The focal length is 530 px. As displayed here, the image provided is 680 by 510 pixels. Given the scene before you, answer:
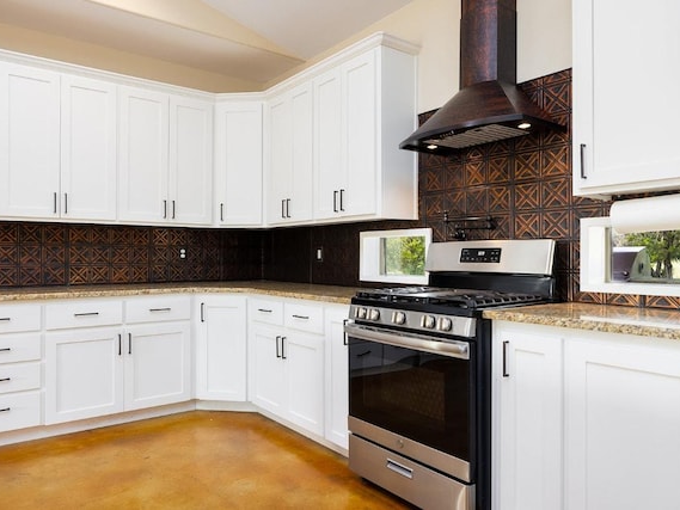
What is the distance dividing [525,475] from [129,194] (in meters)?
3.10

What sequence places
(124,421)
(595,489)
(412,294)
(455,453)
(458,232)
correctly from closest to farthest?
(595,489) → (455,453) → (412,294) → (458,232) → (124,421)

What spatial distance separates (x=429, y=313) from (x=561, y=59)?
139 centimetres

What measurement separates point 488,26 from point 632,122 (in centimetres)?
98

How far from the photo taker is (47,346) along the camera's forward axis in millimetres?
3226

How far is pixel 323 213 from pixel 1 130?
2.08 m

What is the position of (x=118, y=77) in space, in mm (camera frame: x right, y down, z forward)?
(-1551, -1249, 3708)

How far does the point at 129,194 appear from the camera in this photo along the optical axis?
3.79 metres

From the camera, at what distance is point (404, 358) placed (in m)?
2.40

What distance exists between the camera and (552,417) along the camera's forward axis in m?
1.94

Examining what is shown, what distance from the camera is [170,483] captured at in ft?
8.67

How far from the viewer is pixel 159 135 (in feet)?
12.8

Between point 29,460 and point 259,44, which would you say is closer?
point 29,460

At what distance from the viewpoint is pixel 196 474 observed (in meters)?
2.74

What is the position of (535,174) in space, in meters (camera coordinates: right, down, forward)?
(0.97, -0.40, 2.65)

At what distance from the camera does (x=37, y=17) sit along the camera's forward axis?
3.52 m

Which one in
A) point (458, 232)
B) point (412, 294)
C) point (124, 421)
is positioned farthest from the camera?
point (124, 421)

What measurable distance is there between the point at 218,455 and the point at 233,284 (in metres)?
1.51

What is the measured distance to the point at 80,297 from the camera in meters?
3.34

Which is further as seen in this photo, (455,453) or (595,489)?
(455,453)

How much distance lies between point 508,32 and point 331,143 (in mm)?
1223

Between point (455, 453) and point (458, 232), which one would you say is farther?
point (458, 232)

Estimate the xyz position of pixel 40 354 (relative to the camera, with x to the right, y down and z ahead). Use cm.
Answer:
(-182, 60, 320)
